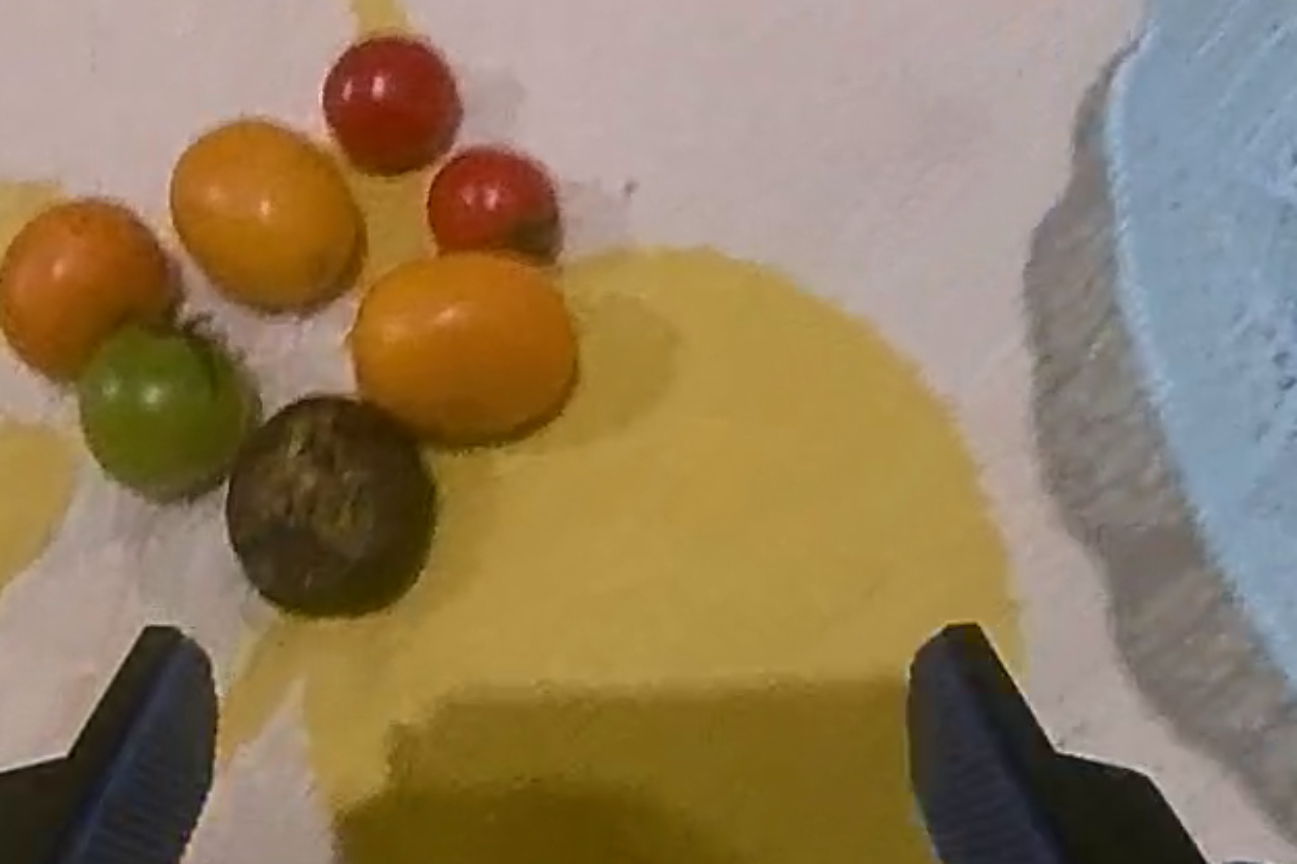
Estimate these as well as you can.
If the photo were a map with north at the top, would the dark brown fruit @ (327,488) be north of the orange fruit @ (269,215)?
no

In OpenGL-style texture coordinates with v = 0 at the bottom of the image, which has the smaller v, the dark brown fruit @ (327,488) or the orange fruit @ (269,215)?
the dark brown fruit

